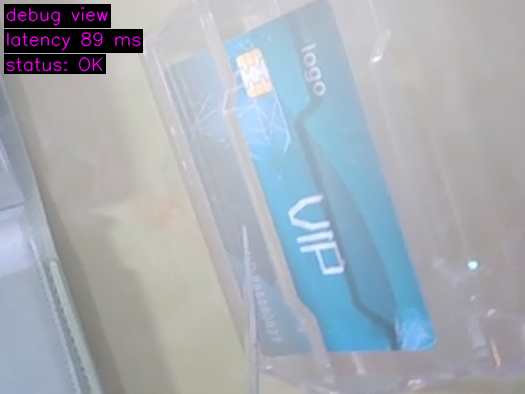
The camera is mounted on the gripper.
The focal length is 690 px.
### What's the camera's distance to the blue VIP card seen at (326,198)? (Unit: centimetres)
The blue VIP card seen at (326,198) sits about 16.6 cm away.

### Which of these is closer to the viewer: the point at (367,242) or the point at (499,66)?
That's the point at (367,242).

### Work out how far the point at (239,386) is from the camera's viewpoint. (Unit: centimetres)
Looks like 20.8 cm.

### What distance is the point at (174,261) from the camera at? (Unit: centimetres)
I'd estimate 20.3 cm.

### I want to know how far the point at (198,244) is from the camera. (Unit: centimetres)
20.3 cm, roughly.

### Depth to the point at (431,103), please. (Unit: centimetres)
It's about 20.6 cm away.

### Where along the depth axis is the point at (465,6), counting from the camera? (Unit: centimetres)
Somewhere near 20.4 cm.

